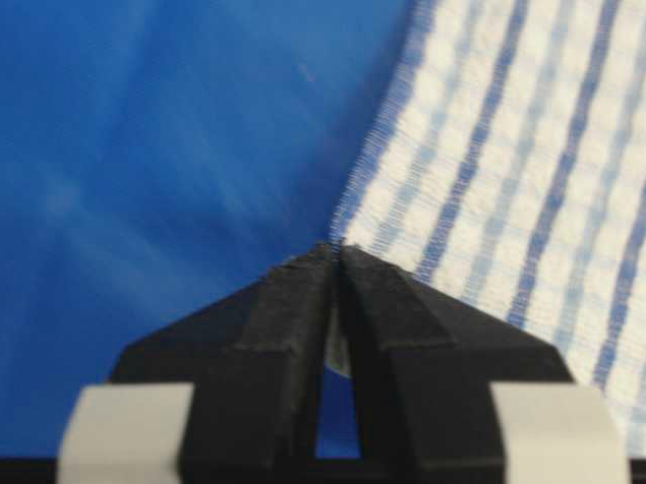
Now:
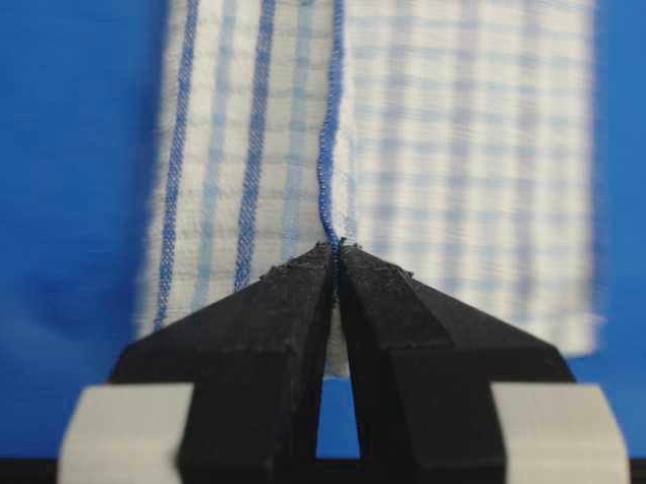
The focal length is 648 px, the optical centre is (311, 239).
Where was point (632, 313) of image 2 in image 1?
out of view
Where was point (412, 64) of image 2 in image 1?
out of view
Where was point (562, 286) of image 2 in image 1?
out of view
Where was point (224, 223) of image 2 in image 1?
out of view
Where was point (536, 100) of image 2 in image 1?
out of view
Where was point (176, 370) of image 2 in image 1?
on the gripper
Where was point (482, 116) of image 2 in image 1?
out of view
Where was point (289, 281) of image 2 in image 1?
on the gripper
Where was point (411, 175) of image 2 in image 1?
out of view
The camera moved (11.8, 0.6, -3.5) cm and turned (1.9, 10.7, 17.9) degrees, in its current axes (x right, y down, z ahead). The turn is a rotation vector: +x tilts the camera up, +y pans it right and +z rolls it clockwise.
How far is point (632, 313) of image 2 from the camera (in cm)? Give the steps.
Match in image 1: out of view, so can't triangulate
Depth ≈ 24.6 cm
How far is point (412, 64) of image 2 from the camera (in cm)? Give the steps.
Match in image 1: out of view, so can't triangulate
Depth ≈ 25.7 cm
